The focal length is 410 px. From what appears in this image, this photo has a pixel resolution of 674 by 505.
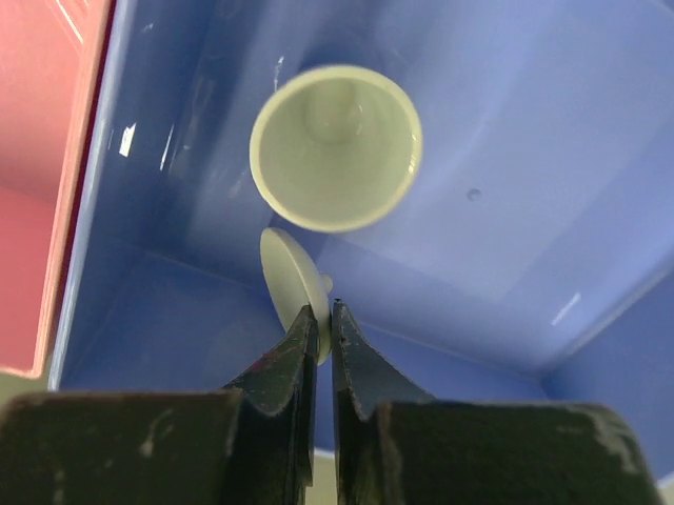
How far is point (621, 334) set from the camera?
7.75 inches

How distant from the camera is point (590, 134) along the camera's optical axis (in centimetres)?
14.8

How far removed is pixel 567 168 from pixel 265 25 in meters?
0.12

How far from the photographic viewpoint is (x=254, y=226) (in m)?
0.16

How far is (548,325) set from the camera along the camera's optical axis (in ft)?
0.68

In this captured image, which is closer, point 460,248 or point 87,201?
point 87,201

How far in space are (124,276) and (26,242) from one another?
0.105 feet

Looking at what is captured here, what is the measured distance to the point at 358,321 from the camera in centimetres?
19.9

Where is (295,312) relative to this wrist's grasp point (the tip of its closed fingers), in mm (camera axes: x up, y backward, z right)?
(-1, -3, -12)

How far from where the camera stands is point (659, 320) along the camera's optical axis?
18.4 centimetres

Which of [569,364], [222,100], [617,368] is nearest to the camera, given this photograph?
[222,100]

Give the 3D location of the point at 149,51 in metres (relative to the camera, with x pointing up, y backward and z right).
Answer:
(0.040, -0.079, -0.036)

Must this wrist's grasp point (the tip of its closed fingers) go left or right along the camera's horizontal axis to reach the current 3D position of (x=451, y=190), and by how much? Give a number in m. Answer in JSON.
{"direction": "right", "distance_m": 0.048}

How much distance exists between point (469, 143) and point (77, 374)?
146 millimetres

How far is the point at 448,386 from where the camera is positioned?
0.639 feet

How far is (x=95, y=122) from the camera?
0.232ft

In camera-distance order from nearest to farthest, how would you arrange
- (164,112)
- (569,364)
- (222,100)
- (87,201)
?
(87,201), (164,112), (222,100), (569,364)

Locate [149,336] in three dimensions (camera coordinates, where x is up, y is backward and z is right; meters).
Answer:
(-0.026, -0.134, -0.062)

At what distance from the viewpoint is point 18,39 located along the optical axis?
12.1 centimetres

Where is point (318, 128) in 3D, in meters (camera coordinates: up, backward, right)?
(0.041, -0.132, -0.006)

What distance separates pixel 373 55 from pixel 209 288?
10.4 cm

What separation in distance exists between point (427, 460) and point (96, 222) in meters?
0.08

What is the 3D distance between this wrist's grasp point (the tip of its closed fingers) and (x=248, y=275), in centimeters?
4.4

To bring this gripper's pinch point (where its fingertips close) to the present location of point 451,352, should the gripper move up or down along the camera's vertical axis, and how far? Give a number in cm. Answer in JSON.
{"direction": "down", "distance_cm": 3.1}

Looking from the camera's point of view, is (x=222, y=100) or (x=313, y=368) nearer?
(x=313, y=368)

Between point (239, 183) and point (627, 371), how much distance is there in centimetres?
19.2

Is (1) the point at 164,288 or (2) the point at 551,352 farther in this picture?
(2) the point at 551,352
